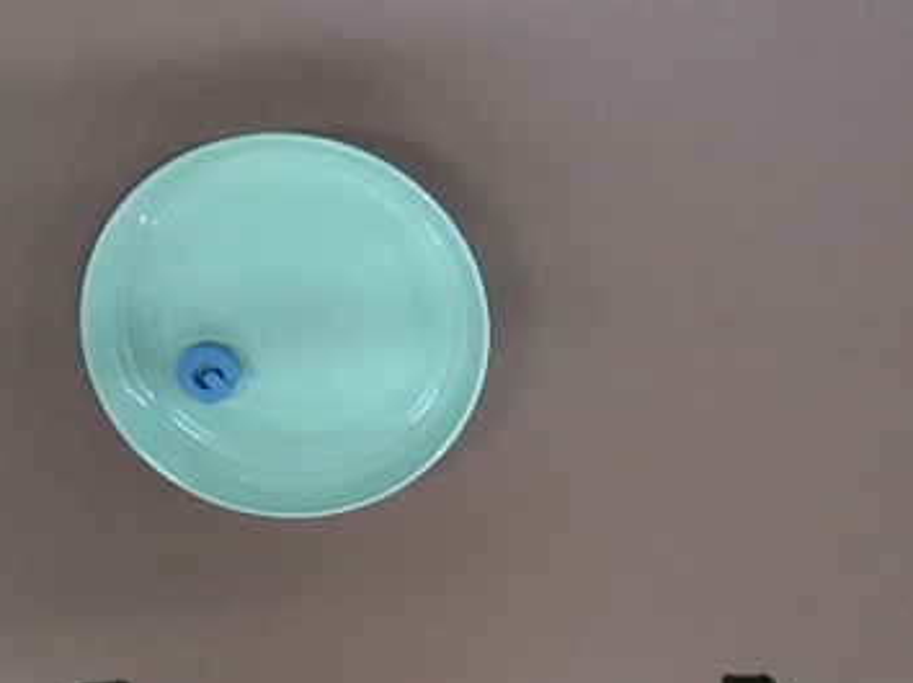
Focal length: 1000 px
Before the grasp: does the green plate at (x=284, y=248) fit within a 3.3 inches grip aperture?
No

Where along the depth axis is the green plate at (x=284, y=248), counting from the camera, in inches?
Approximately 19.5 inches.

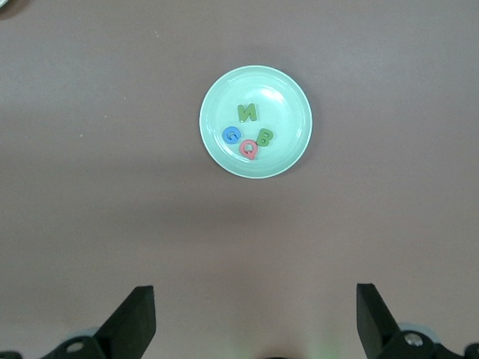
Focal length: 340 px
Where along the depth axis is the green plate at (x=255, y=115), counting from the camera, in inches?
Approximately 24.4 inches.

